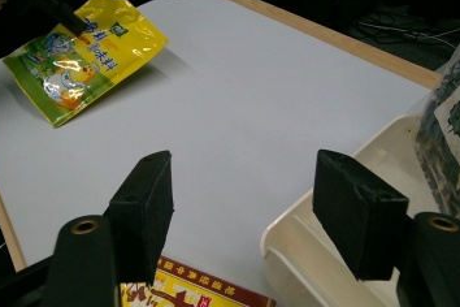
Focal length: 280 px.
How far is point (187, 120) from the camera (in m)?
0.373
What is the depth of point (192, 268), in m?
0.231
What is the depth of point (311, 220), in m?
0.265
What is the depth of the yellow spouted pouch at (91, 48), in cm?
41.5
